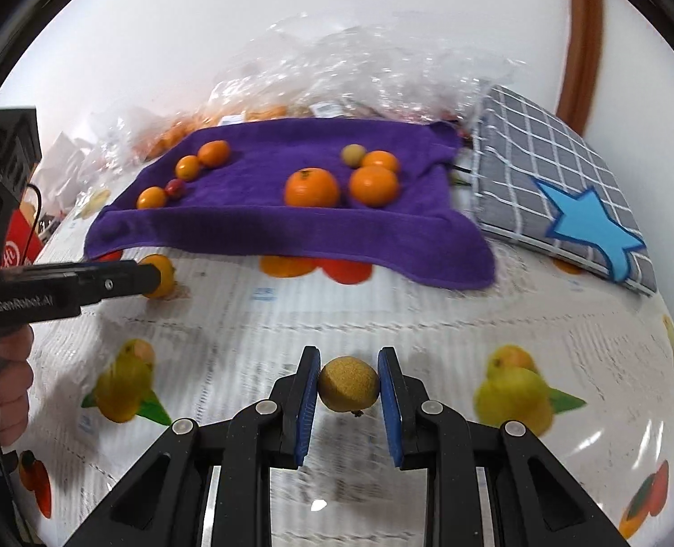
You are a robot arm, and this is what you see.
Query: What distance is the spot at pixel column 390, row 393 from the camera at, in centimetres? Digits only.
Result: 8.3
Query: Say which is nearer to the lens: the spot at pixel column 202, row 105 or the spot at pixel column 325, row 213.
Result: spot at pixel column 325, row 213
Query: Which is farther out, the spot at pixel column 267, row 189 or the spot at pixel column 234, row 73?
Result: spot at pixel column 234, row 73
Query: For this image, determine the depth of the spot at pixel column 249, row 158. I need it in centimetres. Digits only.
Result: 31.5
